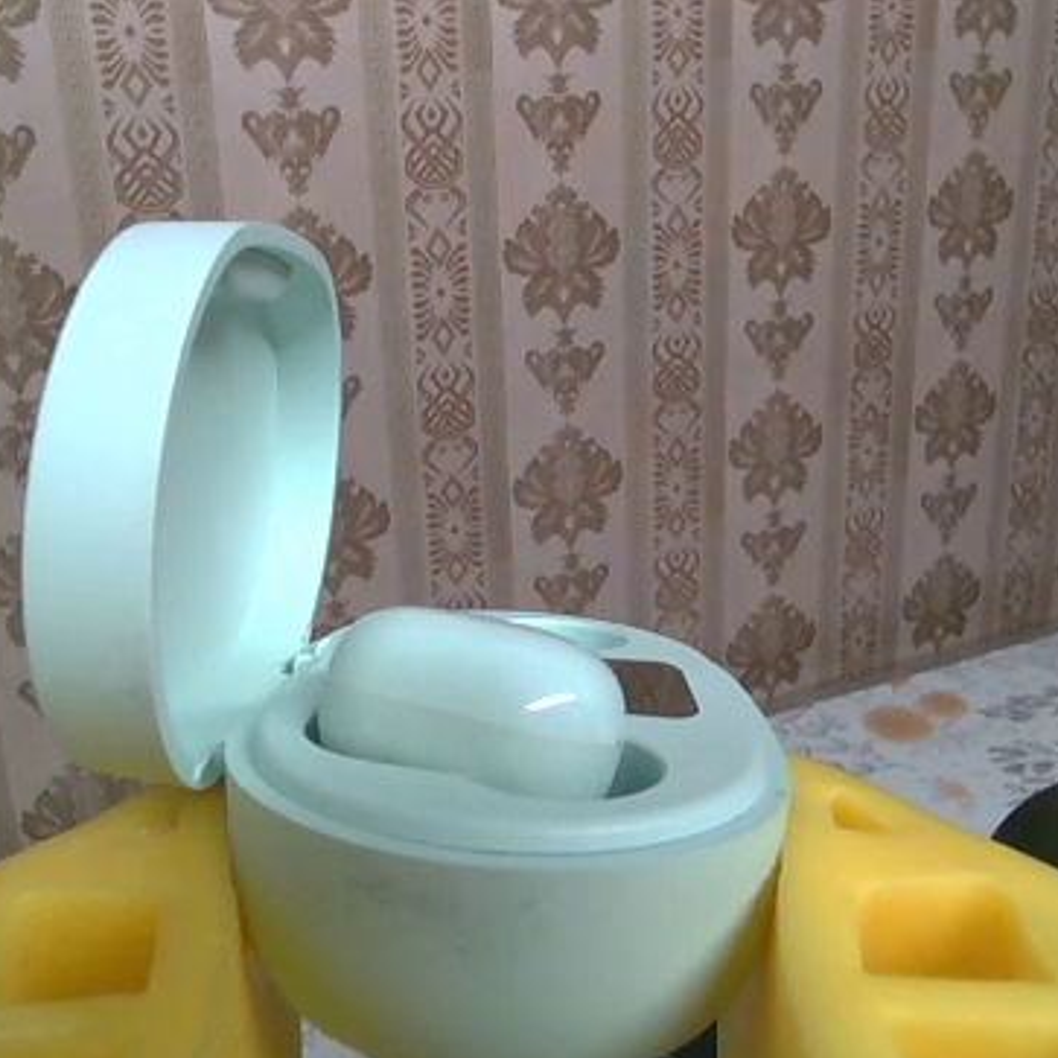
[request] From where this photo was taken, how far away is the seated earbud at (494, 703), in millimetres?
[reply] 71 millimetres
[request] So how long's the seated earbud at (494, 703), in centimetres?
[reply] 2.0 centimetres
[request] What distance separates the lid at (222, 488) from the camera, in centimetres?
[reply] 9.8 centimetres
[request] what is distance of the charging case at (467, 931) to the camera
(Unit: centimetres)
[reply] 6.2 centimetres
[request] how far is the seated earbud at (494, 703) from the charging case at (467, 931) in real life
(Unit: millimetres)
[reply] 13 millimetres
